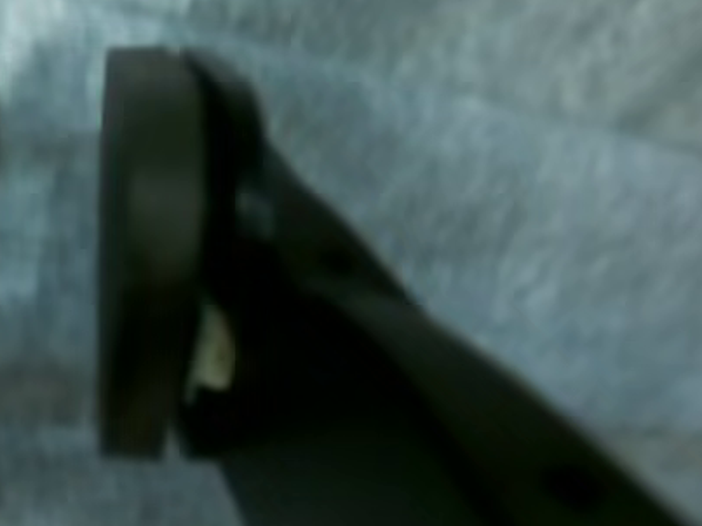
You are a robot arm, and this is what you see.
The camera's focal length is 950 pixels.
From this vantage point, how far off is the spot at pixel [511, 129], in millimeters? 223 mm.
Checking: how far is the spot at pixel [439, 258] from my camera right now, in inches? 8.6 in.
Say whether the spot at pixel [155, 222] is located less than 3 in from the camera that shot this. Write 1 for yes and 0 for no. 0
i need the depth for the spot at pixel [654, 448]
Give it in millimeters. 261 mm.
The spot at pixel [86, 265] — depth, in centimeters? 16.5 cm.
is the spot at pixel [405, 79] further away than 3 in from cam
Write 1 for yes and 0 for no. 1
